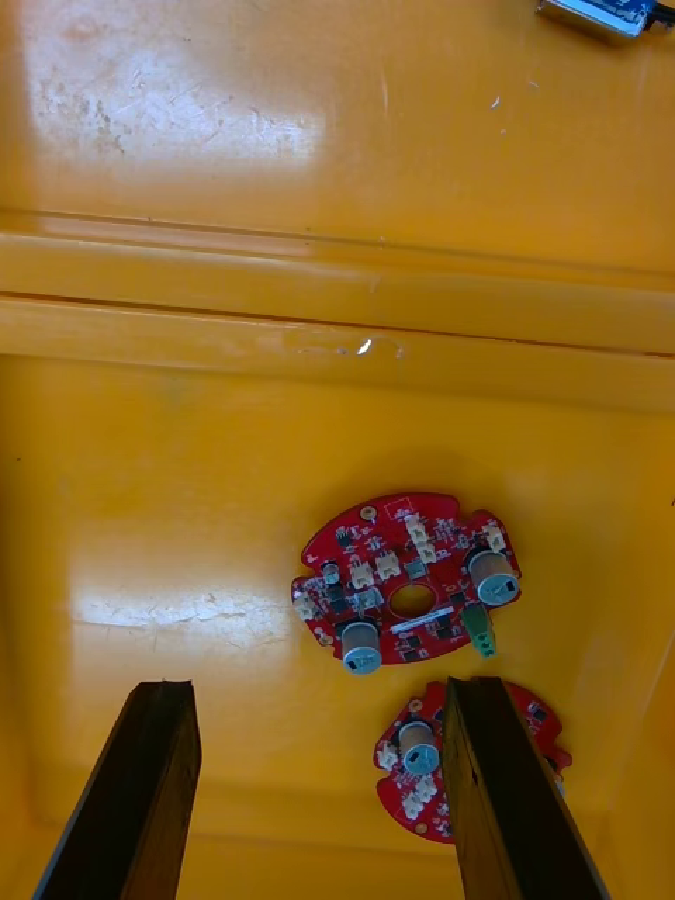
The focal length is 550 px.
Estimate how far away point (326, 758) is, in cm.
27.2
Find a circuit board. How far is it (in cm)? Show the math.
Pixel: (364, 560)
Edge pixels: (298, 613), (509, 543)
Apparent span = √((509 − 298)² + (613 − 543)²) = 222 px
Actual span ≈ 9.1 cm
Distance = focal length × actual span / apparent span = 550 × 9.1 / 222 = 22.5 cm
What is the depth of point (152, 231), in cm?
18.9
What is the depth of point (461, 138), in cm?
18.2
